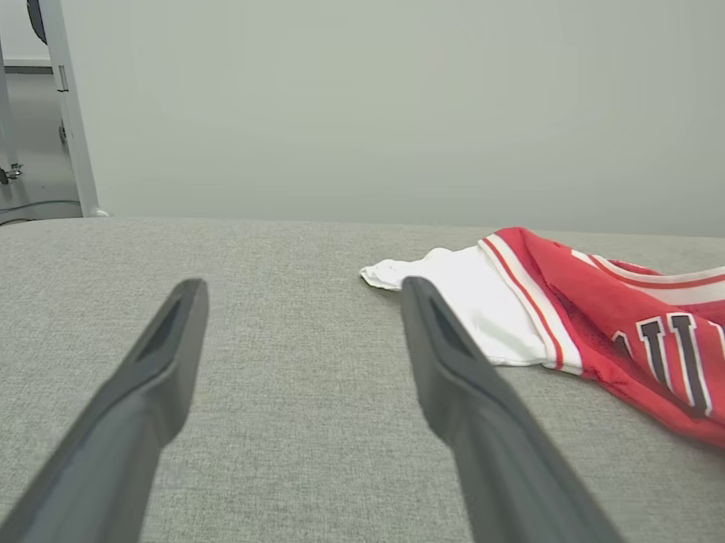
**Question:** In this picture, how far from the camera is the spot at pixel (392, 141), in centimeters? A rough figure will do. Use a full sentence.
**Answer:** The spot at pixel (392, 141) sits 67 cm from the camera.

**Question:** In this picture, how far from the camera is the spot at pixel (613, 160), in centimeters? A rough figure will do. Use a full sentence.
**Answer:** The spot at pixel (613, 160) sits 69 cm from the camera.

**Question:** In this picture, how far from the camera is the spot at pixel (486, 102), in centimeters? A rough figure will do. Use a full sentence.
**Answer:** The spot at pixel (486, 102) sits 64 cm from the camera.

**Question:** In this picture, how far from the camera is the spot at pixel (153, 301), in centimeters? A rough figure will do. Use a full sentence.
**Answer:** The spot at pixel (153, 301) sits 33 cm from the camera.

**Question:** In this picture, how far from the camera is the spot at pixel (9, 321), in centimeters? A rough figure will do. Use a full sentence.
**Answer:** The spot at pixel (9, 321) sits 30 cm from the camera.

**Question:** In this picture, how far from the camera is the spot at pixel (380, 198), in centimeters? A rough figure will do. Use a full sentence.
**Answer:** The spot at pixel (380, 198) sits 71 cm from the camera.

